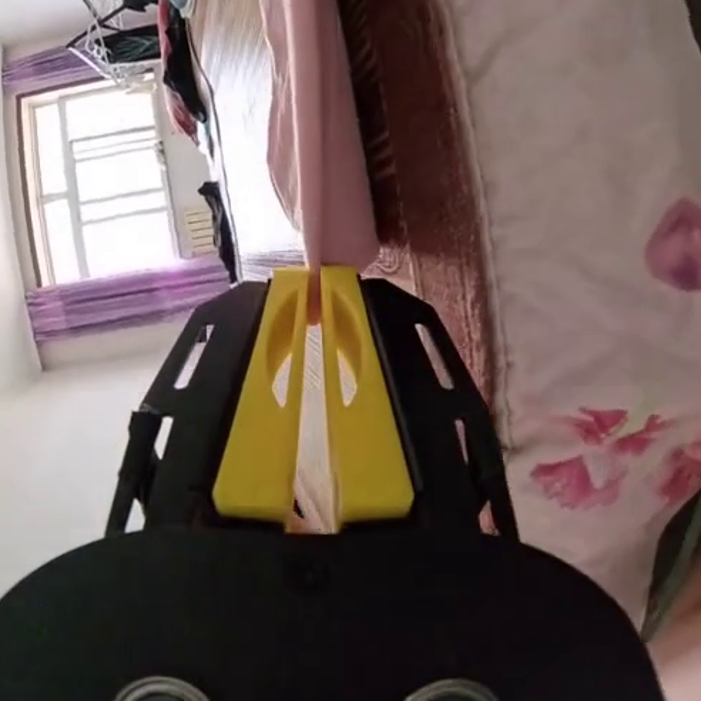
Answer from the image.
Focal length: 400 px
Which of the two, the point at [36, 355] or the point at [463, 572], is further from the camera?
The point at [36, 355]

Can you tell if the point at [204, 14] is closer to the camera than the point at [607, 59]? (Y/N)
N

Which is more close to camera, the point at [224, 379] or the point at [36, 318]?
The point at [224, 379]

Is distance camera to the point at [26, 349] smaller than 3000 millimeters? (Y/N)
N

